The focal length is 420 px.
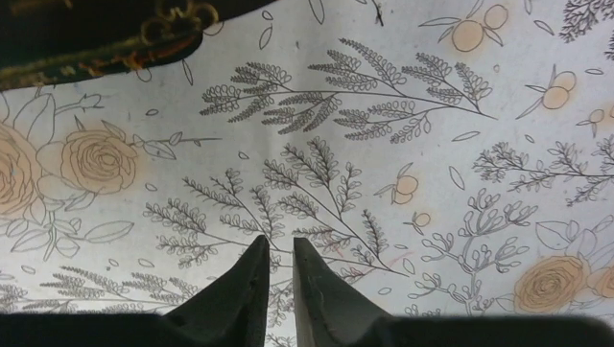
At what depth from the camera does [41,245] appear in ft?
0.522

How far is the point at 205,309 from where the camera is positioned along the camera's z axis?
3.15 inches

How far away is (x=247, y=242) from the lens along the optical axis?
0.174 meters

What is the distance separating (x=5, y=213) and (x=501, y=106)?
0.195 m

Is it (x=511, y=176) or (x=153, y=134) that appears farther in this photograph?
(x=511, y=176)

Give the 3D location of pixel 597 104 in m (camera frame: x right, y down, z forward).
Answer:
(0.116, -0.028, 0.173)

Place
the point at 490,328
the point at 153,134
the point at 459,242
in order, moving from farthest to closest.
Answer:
1. the point at 459,242
2. the point at 153,134
3. the point at 490,328

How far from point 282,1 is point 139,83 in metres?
0.055

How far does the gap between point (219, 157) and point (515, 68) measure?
11.5 cm

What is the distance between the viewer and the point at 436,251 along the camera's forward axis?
0.194 metres

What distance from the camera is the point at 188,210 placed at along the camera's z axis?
163mm

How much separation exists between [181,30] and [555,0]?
0.459 ft

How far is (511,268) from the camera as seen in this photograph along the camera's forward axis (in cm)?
20.7

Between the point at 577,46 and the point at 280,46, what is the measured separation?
110mm

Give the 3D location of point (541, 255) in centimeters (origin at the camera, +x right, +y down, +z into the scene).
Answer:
(11.4, 4.0, 20.6)

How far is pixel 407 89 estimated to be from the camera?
15.6cm

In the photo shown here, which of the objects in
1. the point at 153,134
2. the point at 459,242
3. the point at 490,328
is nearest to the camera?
the point at 490,328

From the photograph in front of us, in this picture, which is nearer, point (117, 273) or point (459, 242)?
point (117, 273)

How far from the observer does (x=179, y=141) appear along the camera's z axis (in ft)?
0.493

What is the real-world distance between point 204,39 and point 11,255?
0.117 meters

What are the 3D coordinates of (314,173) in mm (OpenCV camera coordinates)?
(3, 0, 165)

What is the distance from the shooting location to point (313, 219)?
0.574ft
